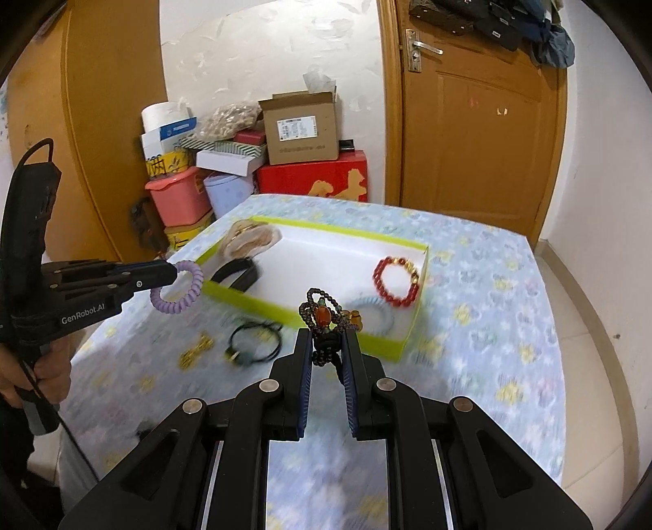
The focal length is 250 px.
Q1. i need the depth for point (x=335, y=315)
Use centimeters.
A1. 14 cm

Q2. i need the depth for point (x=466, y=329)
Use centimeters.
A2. 23 cm

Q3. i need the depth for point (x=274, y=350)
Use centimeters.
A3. 23 cm

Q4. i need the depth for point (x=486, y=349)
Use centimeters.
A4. 21 cm

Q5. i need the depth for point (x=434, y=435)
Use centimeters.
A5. 6 cm

